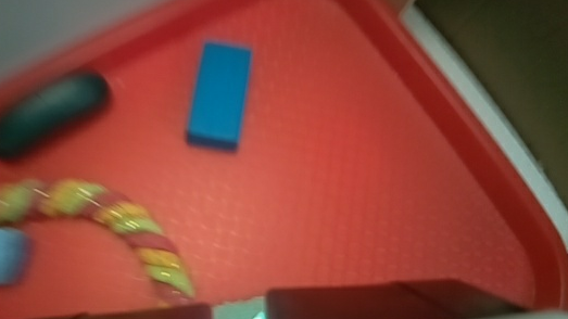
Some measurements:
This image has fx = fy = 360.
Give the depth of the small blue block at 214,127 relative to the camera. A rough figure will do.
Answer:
21 cm.
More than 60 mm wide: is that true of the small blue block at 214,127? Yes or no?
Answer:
No.
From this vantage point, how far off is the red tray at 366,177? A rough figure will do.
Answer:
22 cm.
